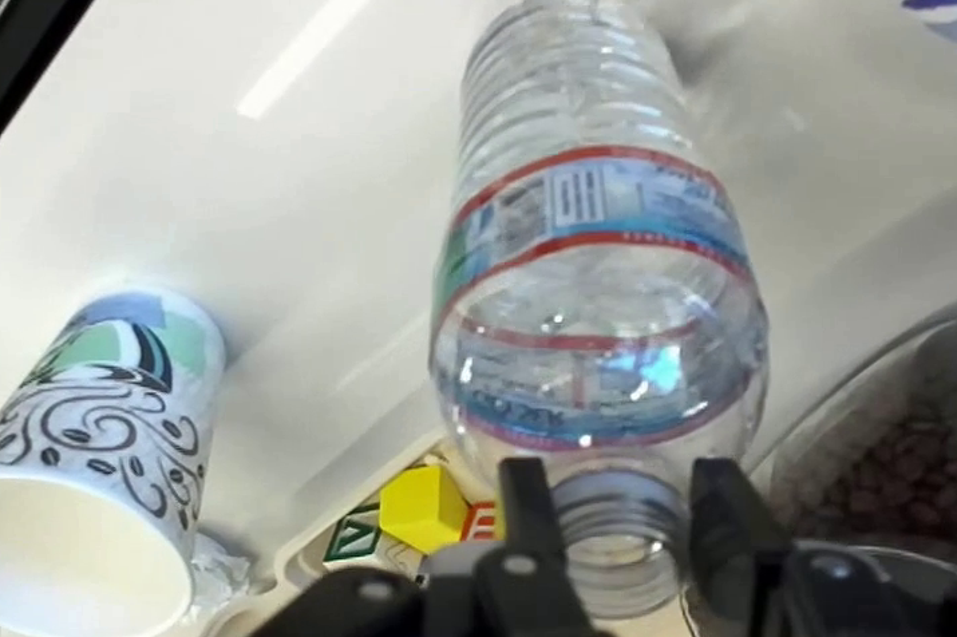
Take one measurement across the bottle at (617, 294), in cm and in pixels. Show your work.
True size ~ 6.6 cm
Edge pixels: (429, 352), (746, 256)
Size in the image = sqrt((746 - 429)**2 + (352 - 256)**2) = 331 px
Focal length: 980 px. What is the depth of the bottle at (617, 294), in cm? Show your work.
Depth = focal length * true size / size in the image = 980 * 6.6 / 331 = 19.5 cm
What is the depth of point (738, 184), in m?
0.325
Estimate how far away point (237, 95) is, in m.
0.321
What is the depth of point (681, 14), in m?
0.290
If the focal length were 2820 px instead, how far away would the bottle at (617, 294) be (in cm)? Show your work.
Depth = focal length * true size / size in the image = 2820 * 6.6 / 331 = 56.2 cm
